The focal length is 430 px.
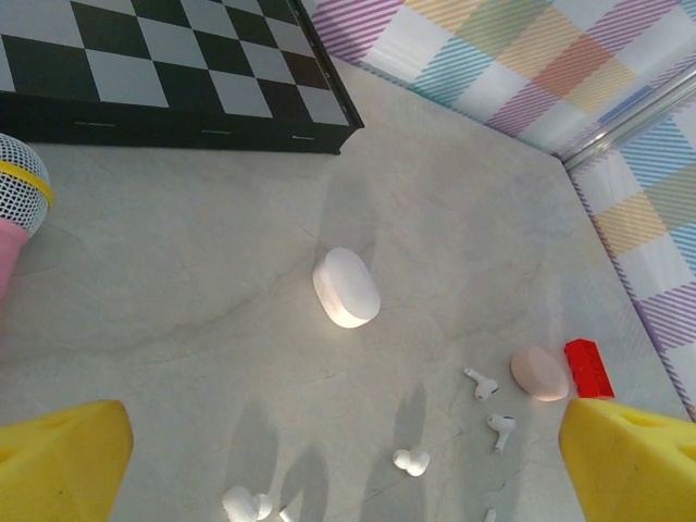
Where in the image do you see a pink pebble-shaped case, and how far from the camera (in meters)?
[538, 373], 0.395 meters

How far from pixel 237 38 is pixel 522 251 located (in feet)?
1.33

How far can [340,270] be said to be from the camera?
1.024 ft

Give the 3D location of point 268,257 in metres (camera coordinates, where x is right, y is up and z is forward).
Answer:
(-0.054, 0.004, 0.313)

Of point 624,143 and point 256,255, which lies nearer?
point 256,255

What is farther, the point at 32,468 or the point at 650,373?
the point at 650,373

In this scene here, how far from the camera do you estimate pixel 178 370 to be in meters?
0.24

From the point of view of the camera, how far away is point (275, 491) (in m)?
0.24

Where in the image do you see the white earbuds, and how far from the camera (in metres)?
[481,382], 0.371 metres

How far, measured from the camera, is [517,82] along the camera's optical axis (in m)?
0.63

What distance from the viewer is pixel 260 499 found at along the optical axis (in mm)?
230

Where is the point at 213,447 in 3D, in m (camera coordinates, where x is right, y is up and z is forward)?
(-0.070, -0.102, 0.233)

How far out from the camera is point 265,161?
0.36m

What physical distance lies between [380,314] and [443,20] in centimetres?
38.6

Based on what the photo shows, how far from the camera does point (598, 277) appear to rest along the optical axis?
0.64 m

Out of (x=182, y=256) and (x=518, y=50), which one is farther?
(x=518, y=50)

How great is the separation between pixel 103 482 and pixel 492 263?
1.500 feet

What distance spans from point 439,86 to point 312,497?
1.813 ft

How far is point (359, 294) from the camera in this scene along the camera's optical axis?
1.023ft
